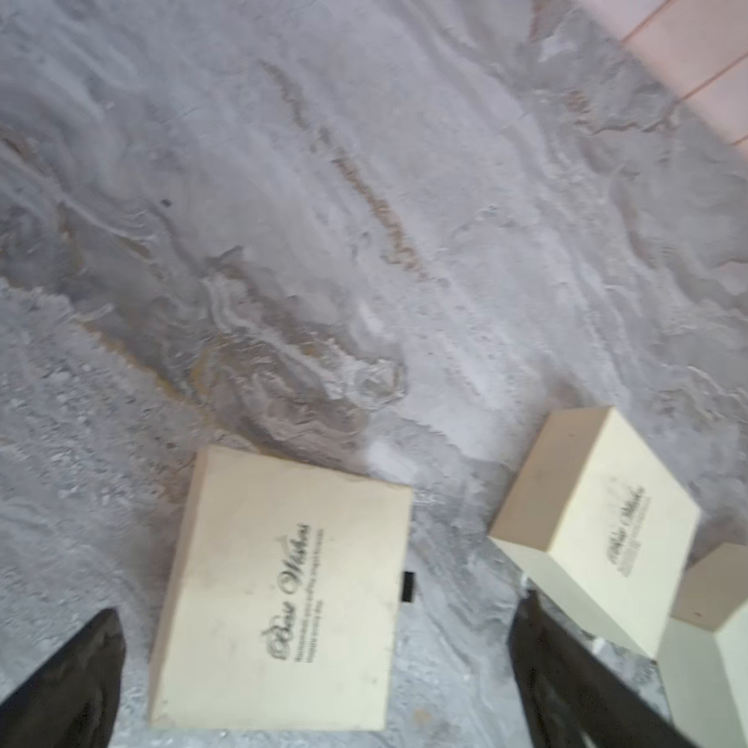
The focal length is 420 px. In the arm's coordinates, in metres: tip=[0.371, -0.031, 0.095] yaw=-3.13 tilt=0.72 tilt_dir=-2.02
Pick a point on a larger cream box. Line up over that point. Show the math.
Larger cream box: pixel (280, 611)
Going straight down, the gripper lands at: (268, 572)
Gap right in the image ≈ 0.004 m
Gap up in the image ≈ -0.011 m
Image right, in the arm's axes = (cos(yaw), sin(yaw)) = (cos(-3.13), sin(-3.13)) = (-1.000, -0.012)
Image up, in the arm's axes = (-sin(yaw), cos(yaw)) = (0.012, -1.000)
Move = gap right * image right + gap up * image up = 0.004 * (-1.000, -0.012) + (-0.011) * (0.012, -1.000) = (-0.004, 0.011) m
Target = tip + move = (0.371, -0.031) + (-0.004, 0.011) = (0.367, -0.020) m
Distance to move = sqrt((-0.004)^2 + 0.011^2) = 0.012 m
Lined up before the move (within 0.02 m)? 0.012 < 0.02, so yes
